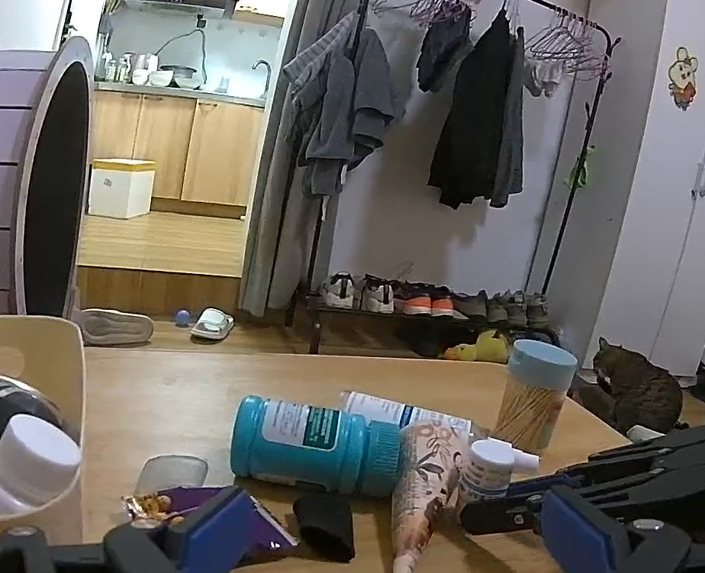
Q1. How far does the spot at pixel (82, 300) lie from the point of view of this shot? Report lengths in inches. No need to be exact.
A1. around 79 in

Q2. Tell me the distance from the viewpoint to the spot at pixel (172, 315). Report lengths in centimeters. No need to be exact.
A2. around 212 cm

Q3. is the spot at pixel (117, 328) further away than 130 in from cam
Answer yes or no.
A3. no

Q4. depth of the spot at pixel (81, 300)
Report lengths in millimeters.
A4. around 2008 mm

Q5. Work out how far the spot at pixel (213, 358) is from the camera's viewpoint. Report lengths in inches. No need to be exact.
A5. around 19 in

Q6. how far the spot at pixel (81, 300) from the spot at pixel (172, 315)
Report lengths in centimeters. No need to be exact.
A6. around 37 cm

